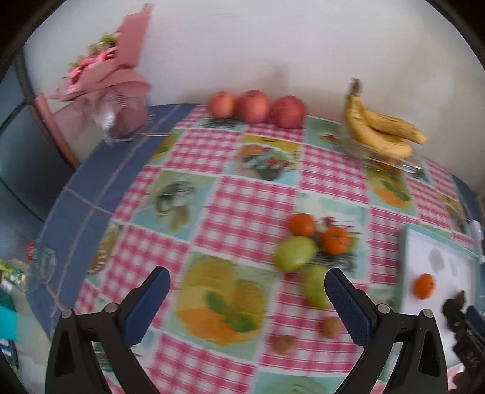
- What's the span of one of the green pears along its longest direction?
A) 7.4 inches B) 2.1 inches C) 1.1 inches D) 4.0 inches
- B
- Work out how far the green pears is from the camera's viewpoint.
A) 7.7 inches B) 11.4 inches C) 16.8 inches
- A
